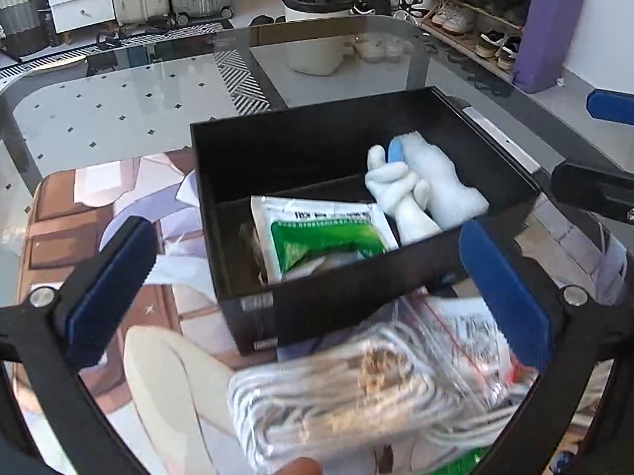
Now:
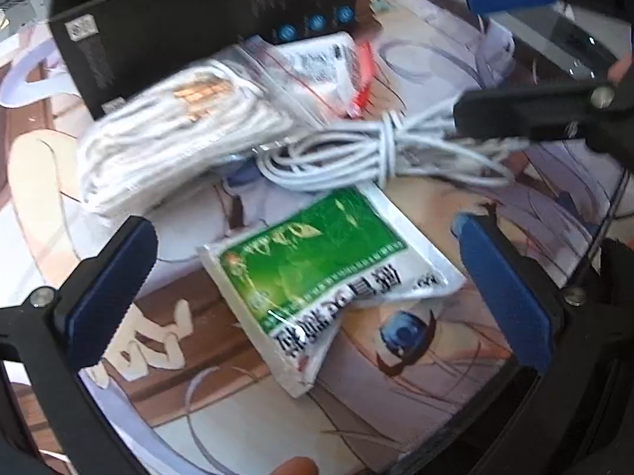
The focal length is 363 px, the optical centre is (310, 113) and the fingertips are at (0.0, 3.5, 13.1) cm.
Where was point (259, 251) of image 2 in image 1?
out of view
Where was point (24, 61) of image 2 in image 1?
[129, 213]
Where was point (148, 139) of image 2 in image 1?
[320, 410]
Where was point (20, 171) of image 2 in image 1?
[141, 372]
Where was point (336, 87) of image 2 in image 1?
[498, 368]
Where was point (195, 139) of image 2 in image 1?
[371, 419]
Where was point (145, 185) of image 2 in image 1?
[316, 451]
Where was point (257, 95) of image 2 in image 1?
[433, 379]
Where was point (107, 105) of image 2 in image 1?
[260, 343]
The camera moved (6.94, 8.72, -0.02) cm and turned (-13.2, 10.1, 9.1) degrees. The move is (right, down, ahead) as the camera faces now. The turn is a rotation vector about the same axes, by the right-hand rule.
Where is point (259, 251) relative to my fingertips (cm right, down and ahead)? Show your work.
Match in image 1: out of view, so can't triangulate
Estimated depth ≈ 13.1 cm
Right of the camera ≈ -1.9 cm
Down from the camera ≈ 5.3 cm
From the fingertips = (right, down, depth) − fingertips = (-1.9, 5.3, 13.1) − (0.0, 3.5, 13.1) = (-1.9, 1.8, 0.0) cm
Between the fingers? maybe
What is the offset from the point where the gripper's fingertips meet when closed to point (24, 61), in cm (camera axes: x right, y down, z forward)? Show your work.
Match in image 1: (129, 213)
Lens distortion: too large to triangulate
Estimated depth ≈ 22.8 cm
Right of the camera ≈ -23.5 cm
Down from the camera ≈ -4.3 cm
From the fingertips = (right, down, depth) − fingertips = (-23.5, -4.3, 22.8) − (0.0, 3.5, 13.1) = (-23.5, -7.8, 9.7) cm
Between the fingers? no
